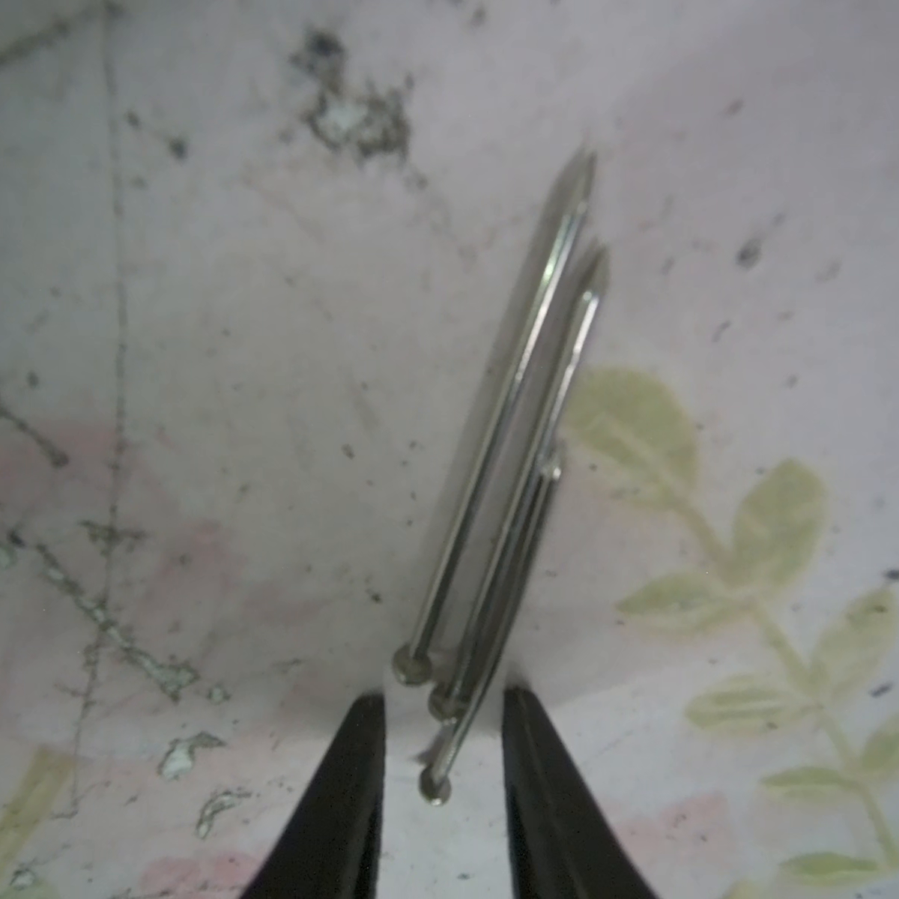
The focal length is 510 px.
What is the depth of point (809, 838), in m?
0.12
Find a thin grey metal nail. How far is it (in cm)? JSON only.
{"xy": [566, 210], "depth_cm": 5.7}
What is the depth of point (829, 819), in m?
0.12
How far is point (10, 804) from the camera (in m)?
0.11
